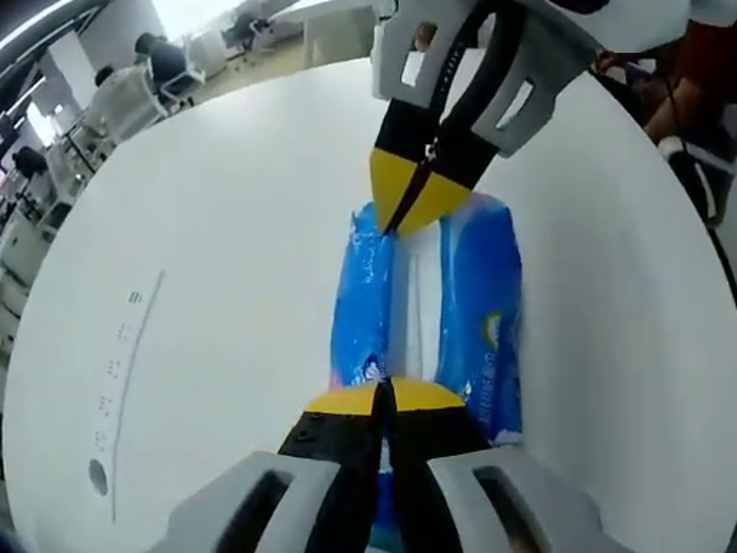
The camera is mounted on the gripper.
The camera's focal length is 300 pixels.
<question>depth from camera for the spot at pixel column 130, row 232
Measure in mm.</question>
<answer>327 millimetres</answer>
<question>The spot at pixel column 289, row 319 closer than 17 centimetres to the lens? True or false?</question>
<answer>false</answer>
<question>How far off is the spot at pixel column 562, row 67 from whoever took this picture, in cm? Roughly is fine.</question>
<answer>8 centimetres</answer>
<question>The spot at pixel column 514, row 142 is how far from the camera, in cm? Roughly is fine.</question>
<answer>10 centimetres</answer>
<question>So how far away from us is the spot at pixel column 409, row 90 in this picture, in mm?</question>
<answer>99 millimetres</answer>
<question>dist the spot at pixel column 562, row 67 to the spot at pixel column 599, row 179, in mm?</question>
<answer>199 millimetres</answer>
